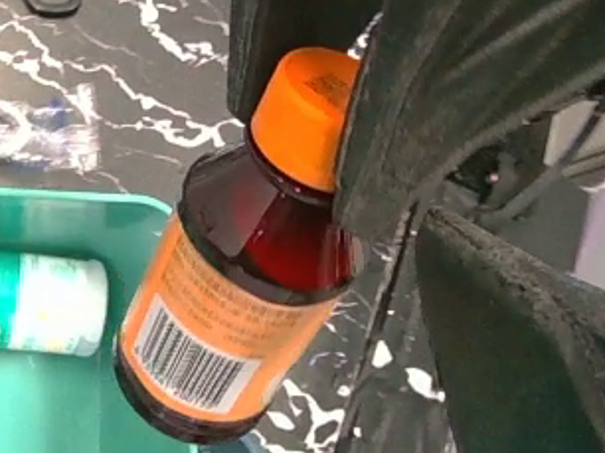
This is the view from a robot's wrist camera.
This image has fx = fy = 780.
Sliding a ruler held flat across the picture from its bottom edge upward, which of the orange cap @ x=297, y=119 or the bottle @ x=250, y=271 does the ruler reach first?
the bottle
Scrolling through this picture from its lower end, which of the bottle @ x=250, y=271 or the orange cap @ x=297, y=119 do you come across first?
the bottle
